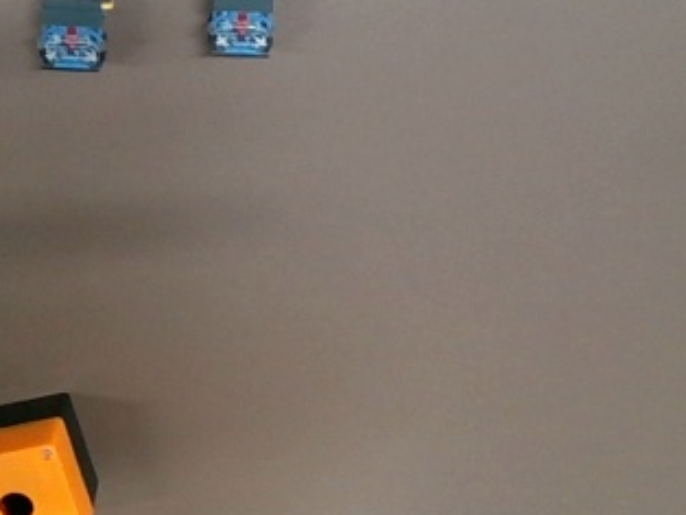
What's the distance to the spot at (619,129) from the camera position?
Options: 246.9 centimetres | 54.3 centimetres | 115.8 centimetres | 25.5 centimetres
54.3 centimetres

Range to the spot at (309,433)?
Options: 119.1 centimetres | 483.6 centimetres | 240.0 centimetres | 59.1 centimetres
59.1 centimetres

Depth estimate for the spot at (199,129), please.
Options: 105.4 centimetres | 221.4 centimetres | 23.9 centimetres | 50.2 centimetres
50.2 centimetres

